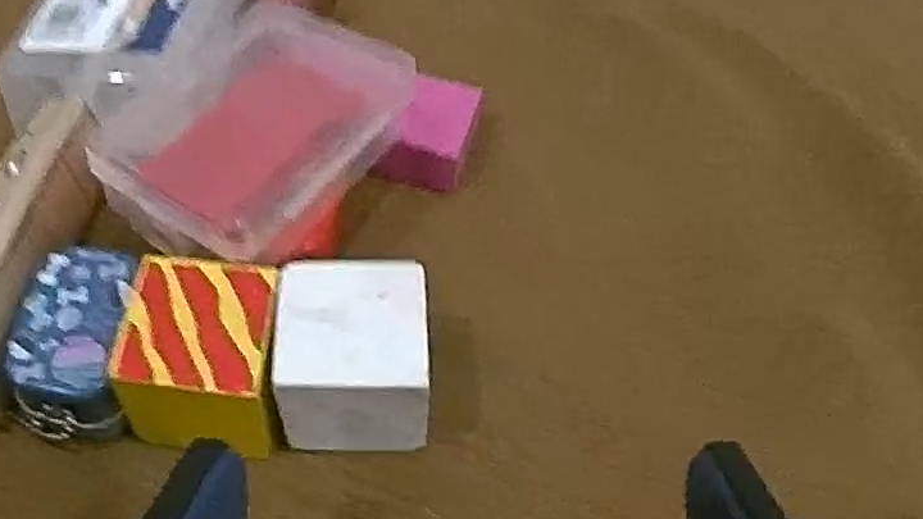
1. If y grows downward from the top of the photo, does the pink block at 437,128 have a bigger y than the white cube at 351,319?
no
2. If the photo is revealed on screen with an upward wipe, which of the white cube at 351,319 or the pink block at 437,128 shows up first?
the white cube
